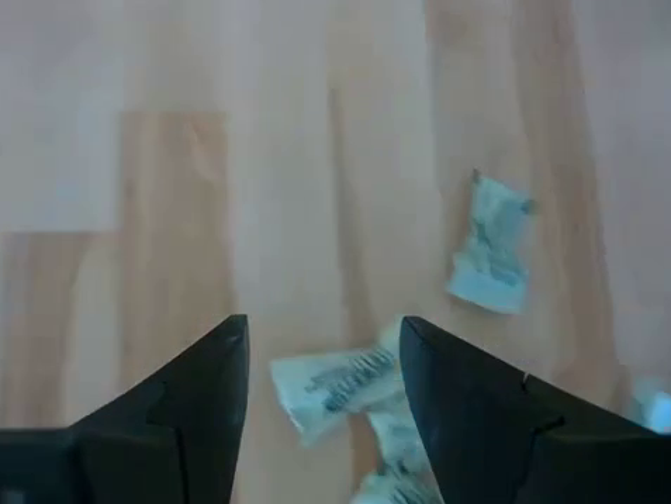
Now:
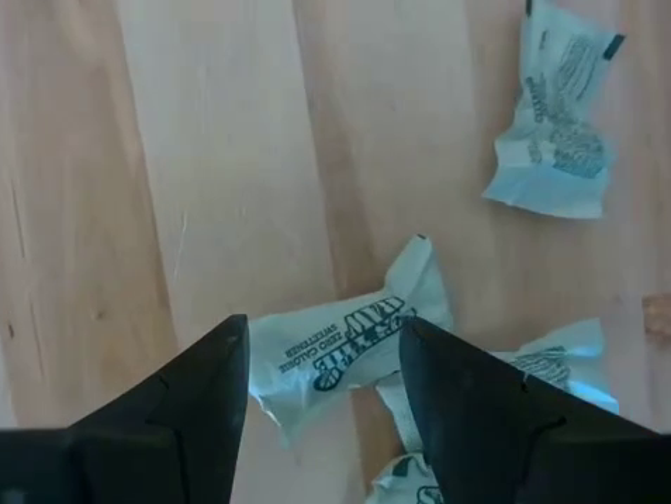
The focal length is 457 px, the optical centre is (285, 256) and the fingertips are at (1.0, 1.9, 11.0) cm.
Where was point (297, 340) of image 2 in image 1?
[318, 372]
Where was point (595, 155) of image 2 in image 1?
[515, 272]
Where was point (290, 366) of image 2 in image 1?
[312, 389]
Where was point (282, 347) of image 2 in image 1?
[308, 375]
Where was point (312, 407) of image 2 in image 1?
[326, 421]
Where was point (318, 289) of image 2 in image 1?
[334, 341]
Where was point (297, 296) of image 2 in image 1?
[319, 345]
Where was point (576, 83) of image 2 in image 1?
[504, 226]
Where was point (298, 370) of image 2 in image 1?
[317, 393]
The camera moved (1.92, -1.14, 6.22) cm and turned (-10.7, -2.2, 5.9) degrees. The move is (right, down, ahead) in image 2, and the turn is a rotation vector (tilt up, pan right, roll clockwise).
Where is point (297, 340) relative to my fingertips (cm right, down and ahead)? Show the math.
Match in image 1: (318, 372)
Lens distortion: small
Without the rotation = (318, 372) rotated by (10.7, 2.2, -5.9) degrees = (342, 280)
Disparity in y = 280 − 340 = -60 px
Pixels from centre = 280 − 256 = 24 px
Depth = (focal length × move down − pixels from centre × move ahead) / disparity = (457 × (-1.14) − 24 × 6.22) / (-60) = (-520.98 − 149.28) / (-60) = -670.26 / (-60) = 11.2 cm
Right of the camera = (x − centre x) × depth / focal length = (297 − 285) × 11.2 / 457 = 0.3 cm
Down from the camera = (y − centre y) × depth / focal length = (340 − 256) × 11.2 / 457 = 2.1 cm
Offset = (right, down, depth) − fingertips = (0.3, 2.1, 11.2) − (1.0, 1.9, 11.0) = (-0.7, 0.2, 0.2) cm
If I closed now, would that point be between the fingertips? yes
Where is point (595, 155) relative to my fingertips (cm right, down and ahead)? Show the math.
Match in image 1: (515, 272)
Lens distortion: small
Without the rotation = (515, 272) rotated by (10.7, 2.2, -5.9) degrees = (537, 160)
Disparity in x = 537 − 595 = -58 px
Pixels from centre = 537 − 285 = 252 px
Depth = (focal length × move right − pixels from centre × move ahead) / disparity = (457 × 1.92 − 252 × 6.22) / (-58) = (877.44 − 1567.44) / (-58) = -690 / (-58) = 11.9 cm
Right of the camera = (x − centre x) × depth / focal length = (595 − 285) × 11.9 / 457 = 8.1 cm
Down from the camera = (y − centre y) × depth / focal length = (155 − 256) × 11.9 / 457 = -2.6 cm
Offset = (right, down, depth) − fingertips = (8.1, -2.6, 11.9) − (1.0, 1.9, 11.0) = (7.1, -4.5, 0.9) cm
If I closed now, would that point be between the fingertips? no
